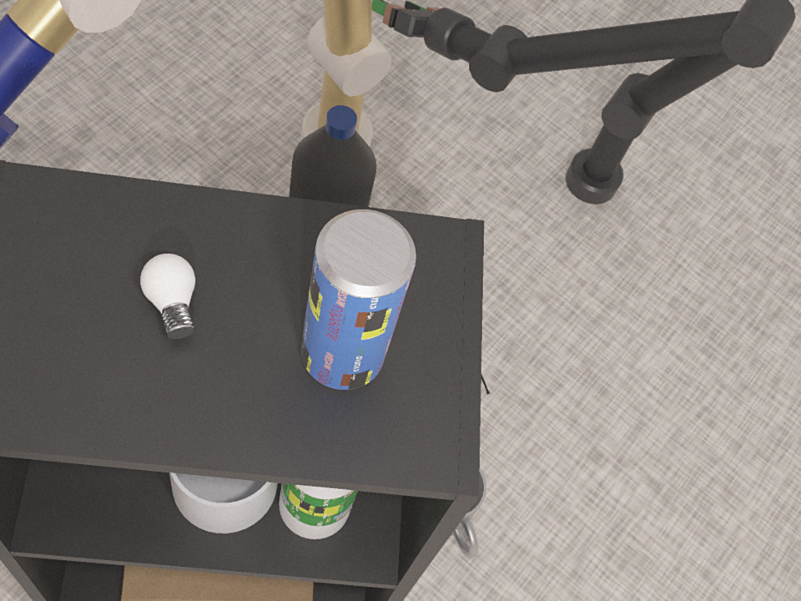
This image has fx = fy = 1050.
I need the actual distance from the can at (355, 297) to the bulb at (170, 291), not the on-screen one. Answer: It comes to 152 millimeters.
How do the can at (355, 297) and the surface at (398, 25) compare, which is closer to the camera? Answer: It looks like the can at (355, 297) is nearer.
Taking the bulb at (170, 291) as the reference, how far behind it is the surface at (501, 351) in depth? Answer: The surface at (501, 351) is farther by 641 millimeters.
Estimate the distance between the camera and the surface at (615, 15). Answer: The surface at (615, 15) sits about 1561 millimeters away.
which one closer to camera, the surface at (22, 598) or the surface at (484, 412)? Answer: The surface at (22, 598) is nearer the lens.
